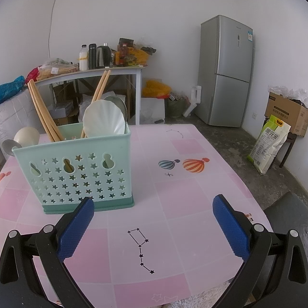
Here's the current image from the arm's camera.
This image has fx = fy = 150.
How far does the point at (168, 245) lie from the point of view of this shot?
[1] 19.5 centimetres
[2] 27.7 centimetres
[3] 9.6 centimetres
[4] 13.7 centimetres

[1] 19.5 centimetres

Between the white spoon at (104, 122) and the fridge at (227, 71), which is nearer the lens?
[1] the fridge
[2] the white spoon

[2] the white spoon

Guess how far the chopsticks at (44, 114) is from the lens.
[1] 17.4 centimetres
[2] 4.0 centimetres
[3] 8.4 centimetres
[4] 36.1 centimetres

[1] 17.4 centimetres

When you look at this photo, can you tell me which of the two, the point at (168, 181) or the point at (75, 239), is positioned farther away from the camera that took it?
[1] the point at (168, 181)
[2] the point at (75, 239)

[1] the point at (168, 181)

